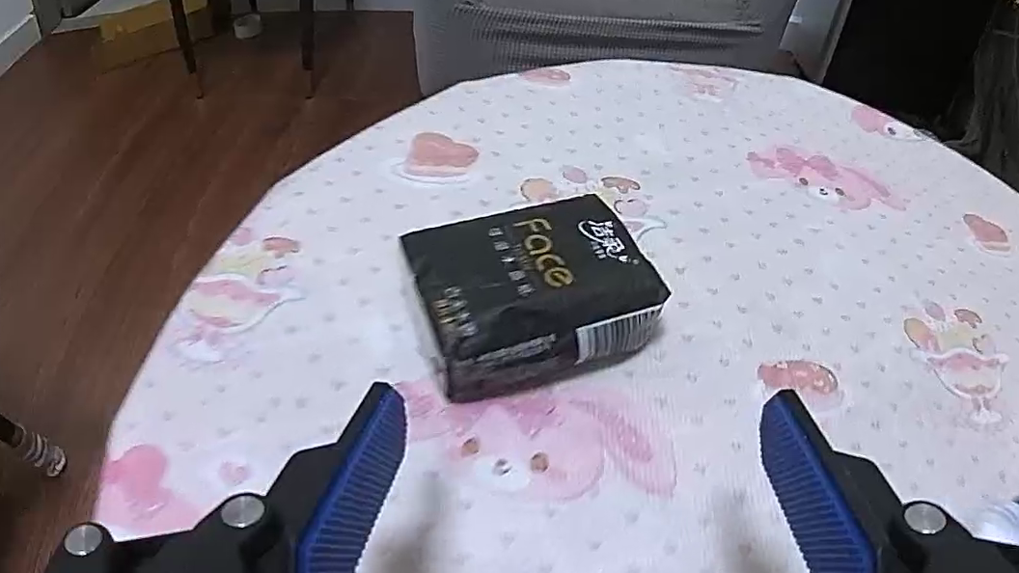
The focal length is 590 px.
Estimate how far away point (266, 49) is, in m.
1.302
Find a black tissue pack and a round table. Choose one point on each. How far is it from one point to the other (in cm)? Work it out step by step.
Black tissue pack: at (534, 296), depth ≈ 16.8 cm
Round table: at (921, 218), depth ≈ 26.3 cm
Difference across the image ≈ 18.7 cm
Depth difference = 26.3 − 16.8 = 9.5 cm
Total distance = √(difference across the image² + depth difference²) = √(18.7² + 9.5²) = 21.0 cm
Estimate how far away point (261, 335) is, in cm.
17.1
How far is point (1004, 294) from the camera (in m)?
0.232
